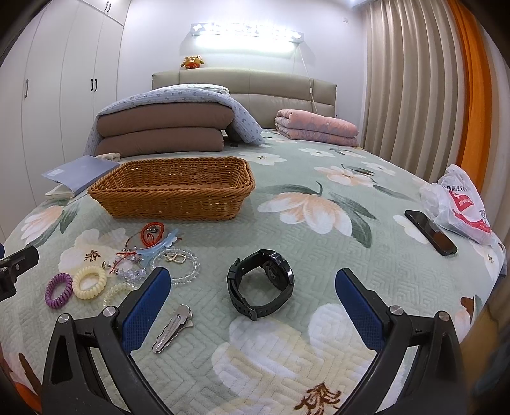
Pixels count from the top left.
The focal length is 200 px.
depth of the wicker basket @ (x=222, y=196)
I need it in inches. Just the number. 10.3
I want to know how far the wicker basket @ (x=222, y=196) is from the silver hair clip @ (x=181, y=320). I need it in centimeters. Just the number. 16.5
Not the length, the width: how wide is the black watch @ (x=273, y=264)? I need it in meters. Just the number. 0.061
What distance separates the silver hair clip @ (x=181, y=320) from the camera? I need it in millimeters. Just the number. 148
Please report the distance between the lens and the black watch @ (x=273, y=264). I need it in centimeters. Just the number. 18.4
